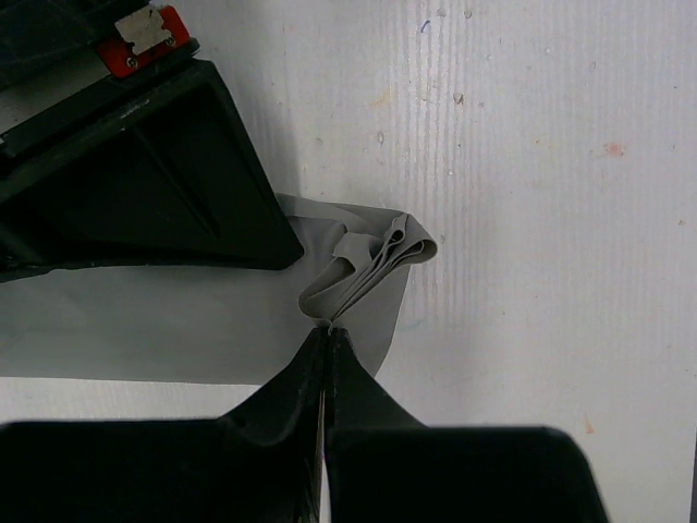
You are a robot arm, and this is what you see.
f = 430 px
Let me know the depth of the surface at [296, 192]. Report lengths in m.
0.18 m
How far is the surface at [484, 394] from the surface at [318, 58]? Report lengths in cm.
16 cm
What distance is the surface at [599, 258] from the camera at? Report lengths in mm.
189 mm
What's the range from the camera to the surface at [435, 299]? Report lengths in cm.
19 cm
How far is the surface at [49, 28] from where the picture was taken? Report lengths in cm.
8 cm
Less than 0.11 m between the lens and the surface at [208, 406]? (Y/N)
N
